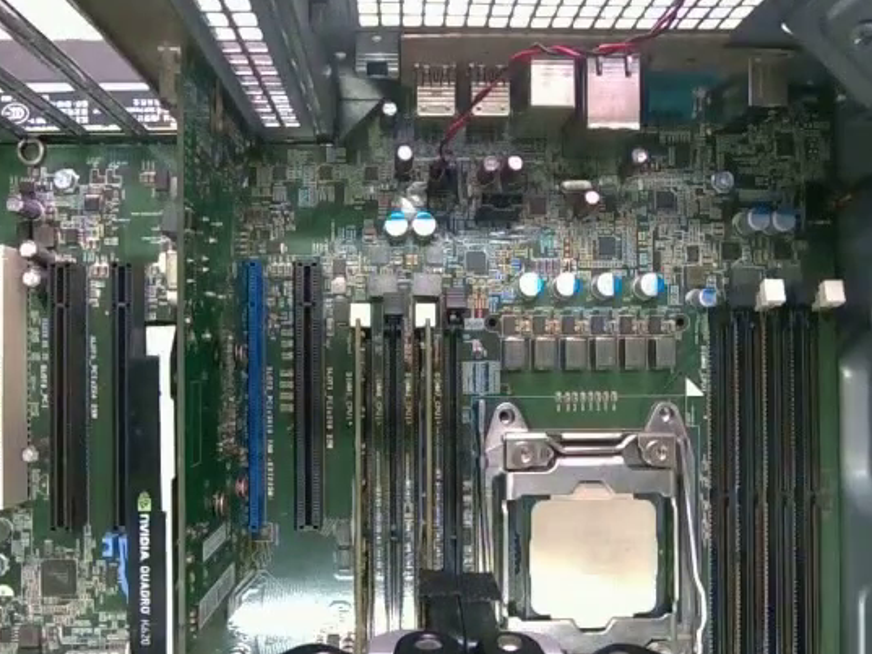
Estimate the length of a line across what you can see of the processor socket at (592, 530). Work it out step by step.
True span: about 7.4 cm
Edges: (484, 530), (695, 530)
Apparent span = 695 - 484 = 211 px
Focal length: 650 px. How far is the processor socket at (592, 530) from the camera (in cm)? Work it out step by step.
Distance from the camera = focal length * true span / apparent span = 650 * 7.4 / 211 = 22.8 cm
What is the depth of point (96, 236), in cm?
22.1
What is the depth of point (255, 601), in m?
0.220
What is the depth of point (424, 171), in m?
0.224
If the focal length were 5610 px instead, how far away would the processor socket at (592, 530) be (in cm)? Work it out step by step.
Distance from the camera = focal length * true span / apparent span = 5610 * 7.4 / 211 = 196.7 cm
